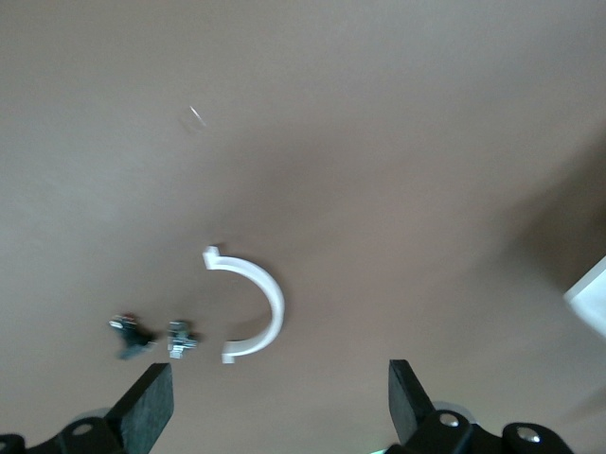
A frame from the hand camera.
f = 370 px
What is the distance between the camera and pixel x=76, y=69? Close to 42.3 cm.
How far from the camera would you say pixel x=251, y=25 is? 39.6 cm.
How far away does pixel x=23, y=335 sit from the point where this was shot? Depth: 59.1 cm.
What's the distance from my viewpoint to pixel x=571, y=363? Roughly 56.2 cm.
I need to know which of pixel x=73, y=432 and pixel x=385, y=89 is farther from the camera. Farther: pixel x=385, y=89
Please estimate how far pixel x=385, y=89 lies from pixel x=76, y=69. That's roughly 35.9 cm.
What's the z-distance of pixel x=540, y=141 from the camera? Pixel x=540, y=141 sits about 43.0 cm away.
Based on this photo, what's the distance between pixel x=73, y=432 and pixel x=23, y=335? ~63.8 cm
